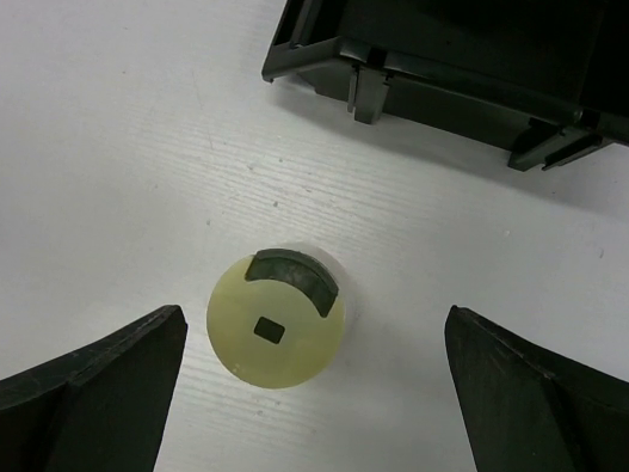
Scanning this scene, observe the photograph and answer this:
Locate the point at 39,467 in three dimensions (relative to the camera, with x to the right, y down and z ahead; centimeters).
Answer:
(-4.3, 3.7, 7.2)

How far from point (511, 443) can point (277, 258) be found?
8.9 cm

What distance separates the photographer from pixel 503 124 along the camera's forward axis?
0.220 m

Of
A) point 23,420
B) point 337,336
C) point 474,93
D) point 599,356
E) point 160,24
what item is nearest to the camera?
point 23,420

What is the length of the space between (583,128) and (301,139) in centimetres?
14.0

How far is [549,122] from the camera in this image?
0.189 meters

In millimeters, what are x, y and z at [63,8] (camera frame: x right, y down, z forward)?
(-147, -133, 277)

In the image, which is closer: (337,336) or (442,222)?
(337,336)

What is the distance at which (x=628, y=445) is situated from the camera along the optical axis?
60 mm

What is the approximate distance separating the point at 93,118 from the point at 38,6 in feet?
0.250

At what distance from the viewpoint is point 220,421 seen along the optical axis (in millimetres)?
255

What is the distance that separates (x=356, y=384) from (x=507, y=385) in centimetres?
16.5

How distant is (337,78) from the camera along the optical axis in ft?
0.734

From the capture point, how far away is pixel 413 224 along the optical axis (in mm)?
262

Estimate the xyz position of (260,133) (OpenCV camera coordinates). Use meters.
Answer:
(-0.030, -0.058, 0.268)

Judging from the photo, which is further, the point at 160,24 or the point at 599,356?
the point at 160,24

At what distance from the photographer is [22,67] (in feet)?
0.900

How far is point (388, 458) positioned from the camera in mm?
251

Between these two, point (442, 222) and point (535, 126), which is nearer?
point (535, 126)

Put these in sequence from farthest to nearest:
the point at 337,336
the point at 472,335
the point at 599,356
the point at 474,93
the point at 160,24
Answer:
1. the point at 160,24
2. the point at 599,356
3. the point at 474,93
4. the point at 337,336
5. the point at 472,335

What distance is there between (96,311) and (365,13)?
0.227 meters

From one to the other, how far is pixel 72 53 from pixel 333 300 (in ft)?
0.749

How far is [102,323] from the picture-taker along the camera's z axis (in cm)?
26.1
